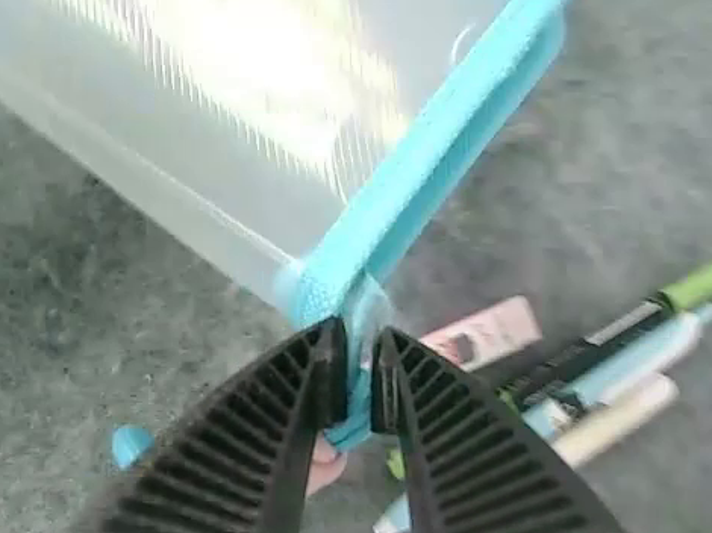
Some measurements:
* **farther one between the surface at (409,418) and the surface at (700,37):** the surface at (700,37)
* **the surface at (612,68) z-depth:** 24.9 cm
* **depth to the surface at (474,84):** 15.7 cm
